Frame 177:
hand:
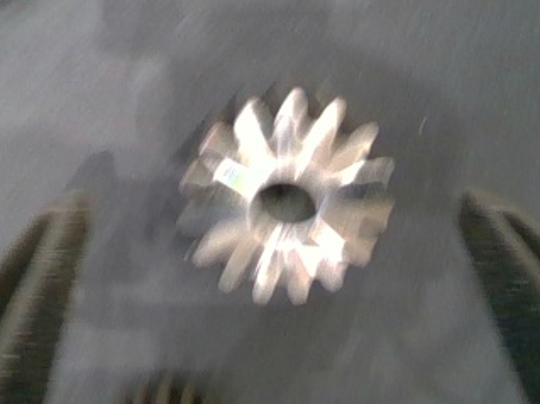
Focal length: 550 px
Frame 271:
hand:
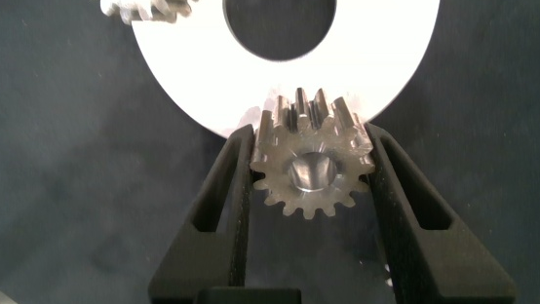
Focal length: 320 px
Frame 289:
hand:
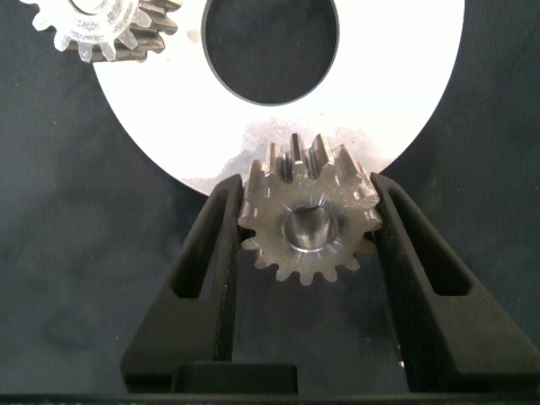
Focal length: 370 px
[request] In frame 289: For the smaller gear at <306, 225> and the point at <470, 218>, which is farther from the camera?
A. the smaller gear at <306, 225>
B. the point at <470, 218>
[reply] B.
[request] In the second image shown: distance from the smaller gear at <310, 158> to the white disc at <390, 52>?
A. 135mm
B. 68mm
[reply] B.
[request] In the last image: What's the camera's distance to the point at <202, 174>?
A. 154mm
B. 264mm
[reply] A.
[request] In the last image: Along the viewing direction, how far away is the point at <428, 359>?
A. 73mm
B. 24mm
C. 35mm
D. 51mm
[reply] A.
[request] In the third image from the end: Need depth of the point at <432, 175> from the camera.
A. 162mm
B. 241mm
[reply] A.
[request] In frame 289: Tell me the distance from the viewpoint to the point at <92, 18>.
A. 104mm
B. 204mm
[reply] A.
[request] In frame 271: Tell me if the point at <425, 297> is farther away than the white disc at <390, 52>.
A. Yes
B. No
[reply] B.
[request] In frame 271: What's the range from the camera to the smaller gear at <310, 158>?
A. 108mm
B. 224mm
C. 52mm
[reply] A.
